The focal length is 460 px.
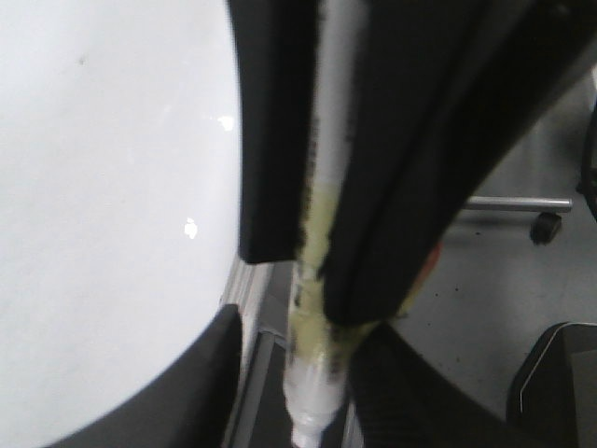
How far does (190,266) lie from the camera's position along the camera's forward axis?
8.25 inches

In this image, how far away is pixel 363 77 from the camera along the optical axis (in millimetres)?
80

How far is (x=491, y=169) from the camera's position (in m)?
0.084

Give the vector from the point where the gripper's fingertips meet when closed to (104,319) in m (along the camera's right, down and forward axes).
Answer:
(-0.078, 0.013, 0.070)

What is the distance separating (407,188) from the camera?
80mm

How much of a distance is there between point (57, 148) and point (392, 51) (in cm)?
17.7

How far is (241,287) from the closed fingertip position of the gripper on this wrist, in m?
0.093

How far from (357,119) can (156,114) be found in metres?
0.169

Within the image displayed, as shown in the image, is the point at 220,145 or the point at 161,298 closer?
the point at 161,298

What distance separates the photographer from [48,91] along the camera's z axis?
210mm

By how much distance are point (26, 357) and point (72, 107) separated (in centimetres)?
10.9

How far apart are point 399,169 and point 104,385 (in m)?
0.151

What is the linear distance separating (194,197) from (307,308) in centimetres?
14.1

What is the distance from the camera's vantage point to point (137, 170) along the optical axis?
8.48 inches

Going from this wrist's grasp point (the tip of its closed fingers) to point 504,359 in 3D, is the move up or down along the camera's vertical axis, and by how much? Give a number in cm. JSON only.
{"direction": "down", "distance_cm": 27.2}

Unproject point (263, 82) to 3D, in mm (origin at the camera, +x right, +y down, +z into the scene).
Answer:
(-7, -23, 87)

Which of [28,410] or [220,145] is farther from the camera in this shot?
[220,145]

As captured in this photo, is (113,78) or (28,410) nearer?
(28,410)

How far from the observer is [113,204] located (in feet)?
0.676

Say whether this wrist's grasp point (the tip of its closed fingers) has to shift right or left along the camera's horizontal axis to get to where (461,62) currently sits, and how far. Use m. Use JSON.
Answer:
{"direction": "right", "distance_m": 0.025}

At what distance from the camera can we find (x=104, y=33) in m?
0.229

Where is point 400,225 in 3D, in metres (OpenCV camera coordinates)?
(0.019, 0.004, 0.084)

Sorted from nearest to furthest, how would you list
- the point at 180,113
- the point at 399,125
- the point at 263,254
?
the point at 399,125, the point at 263,254, the point at 180,113

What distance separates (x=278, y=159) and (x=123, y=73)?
16.5 cm

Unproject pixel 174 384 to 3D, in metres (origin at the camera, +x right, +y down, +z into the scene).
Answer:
(-0.020, 0.029, 0.075)

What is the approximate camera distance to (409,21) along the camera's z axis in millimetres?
73

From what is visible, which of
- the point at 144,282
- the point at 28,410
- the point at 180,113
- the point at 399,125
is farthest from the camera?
the point at 180,113
